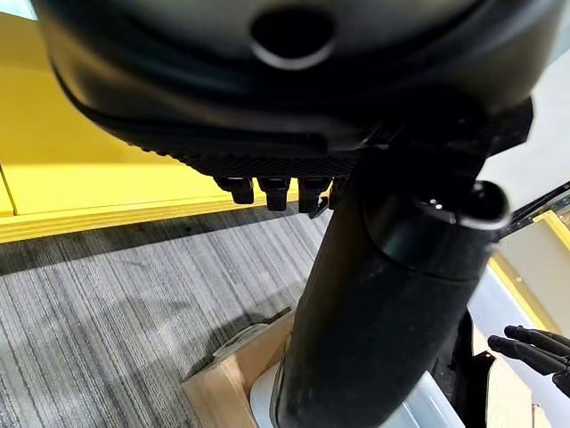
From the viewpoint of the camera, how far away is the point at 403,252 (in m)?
0.06

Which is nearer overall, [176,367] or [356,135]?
[356,135]

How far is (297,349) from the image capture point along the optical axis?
92mm

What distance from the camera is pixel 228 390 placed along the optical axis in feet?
1.43

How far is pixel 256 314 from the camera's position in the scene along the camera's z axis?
25.43 inches

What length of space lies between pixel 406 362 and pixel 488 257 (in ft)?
0.12

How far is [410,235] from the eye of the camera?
62 mm

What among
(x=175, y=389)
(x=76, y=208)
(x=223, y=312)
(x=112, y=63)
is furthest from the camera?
(x=223, y=312)

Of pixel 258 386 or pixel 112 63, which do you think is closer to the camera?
pixel 112 63

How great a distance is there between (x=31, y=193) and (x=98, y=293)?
20.9cm

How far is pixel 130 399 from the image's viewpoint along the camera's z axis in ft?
1.40

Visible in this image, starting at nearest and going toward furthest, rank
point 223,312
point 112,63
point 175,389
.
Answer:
point 112,63
point 175,389
point 223,312

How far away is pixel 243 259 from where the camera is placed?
2.338ft

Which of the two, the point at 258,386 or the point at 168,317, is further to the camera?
the point at 168,317

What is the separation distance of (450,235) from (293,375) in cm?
7.1

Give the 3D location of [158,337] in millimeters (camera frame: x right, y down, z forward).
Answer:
(-255, 208, 498)

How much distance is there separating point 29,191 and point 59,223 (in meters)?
0.05

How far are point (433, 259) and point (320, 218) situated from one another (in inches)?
38.20

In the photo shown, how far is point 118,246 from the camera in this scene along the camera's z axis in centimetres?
54.6

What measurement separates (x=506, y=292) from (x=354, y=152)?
22.33 inches

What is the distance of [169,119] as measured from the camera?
5.7 cm

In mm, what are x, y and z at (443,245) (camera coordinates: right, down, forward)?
(33, 5, 61)

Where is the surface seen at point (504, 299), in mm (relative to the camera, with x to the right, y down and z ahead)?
(372, 134, 487)
